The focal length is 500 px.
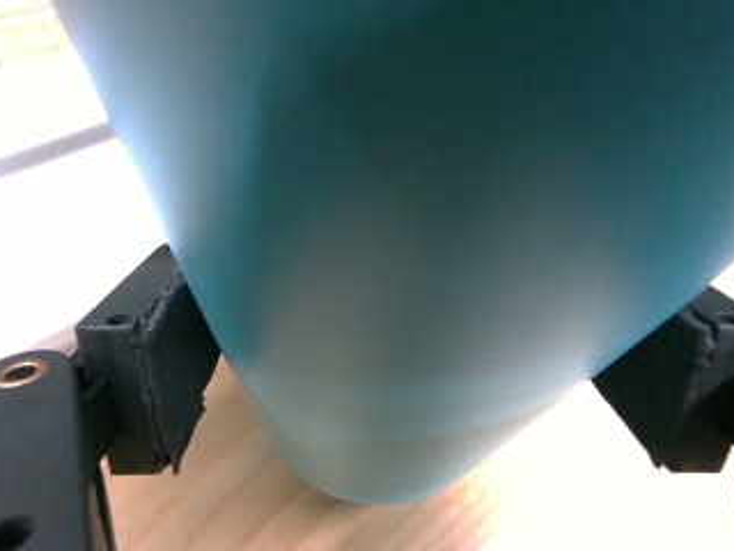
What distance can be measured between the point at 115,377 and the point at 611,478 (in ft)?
0.45

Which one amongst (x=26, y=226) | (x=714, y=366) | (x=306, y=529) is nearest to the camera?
(x=714, y=366)

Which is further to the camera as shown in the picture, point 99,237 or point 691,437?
point 99,237

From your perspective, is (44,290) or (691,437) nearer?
(691,437)

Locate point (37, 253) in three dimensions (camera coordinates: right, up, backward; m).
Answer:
(-0.113, 0.008, -0.169)

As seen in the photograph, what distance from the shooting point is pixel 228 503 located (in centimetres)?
13.1

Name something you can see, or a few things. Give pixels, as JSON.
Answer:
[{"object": "cup", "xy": [450, 207]}]

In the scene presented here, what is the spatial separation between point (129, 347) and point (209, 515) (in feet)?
0.26

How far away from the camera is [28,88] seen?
0.23 m

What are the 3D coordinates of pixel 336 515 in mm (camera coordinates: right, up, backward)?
(-8, -64, -132)

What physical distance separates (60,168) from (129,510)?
0.452 ft

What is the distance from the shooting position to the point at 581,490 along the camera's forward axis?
142 millimetres

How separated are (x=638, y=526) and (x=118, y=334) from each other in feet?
0.47

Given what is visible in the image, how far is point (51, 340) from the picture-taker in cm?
14.9

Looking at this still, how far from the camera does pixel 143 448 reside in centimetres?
7.9

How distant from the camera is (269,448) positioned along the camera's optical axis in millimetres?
142

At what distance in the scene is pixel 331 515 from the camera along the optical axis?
0.434ft

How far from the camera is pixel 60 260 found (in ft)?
0.55
